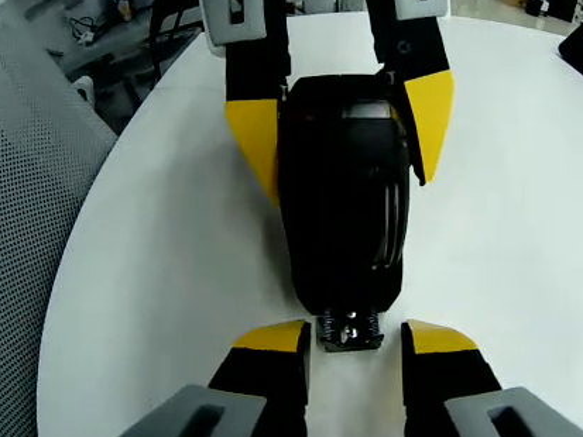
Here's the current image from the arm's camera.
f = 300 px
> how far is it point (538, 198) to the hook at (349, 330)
Estimated: 0.150 meters.
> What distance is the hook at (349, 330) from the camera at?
It's about 0.114 meters away.
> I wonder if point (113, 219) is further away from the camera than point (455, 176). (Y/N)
Y
